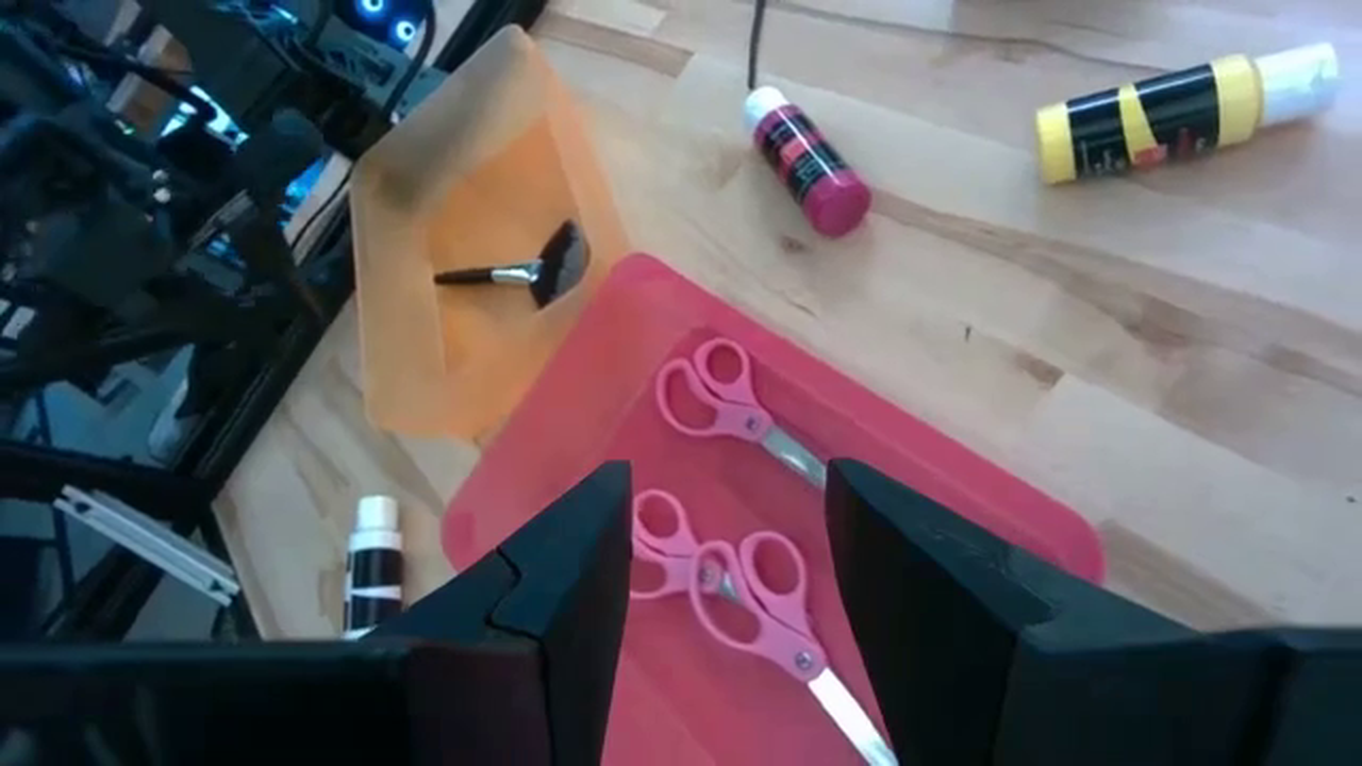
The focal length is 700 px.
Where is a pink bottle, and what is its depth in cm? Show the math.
Pixel: (824, 184)
Opposite edges: (781, 179), (826, 140)
Size in pixels = √((826 − 781)² + (179 − 140)²) = 60 px
Physical size ≈ 3.0 cm
Distance from the camera = focal length × physical size / size in pixels = 700 × 3.0 / 60 = 35.0 cm
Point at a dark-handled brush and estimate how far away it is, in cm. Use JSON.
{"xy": [550, 275], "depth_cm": 46.8}
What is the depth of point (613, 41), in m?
0.536
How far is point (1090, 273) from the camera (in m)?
0.299
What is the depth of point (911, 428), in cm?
31.6
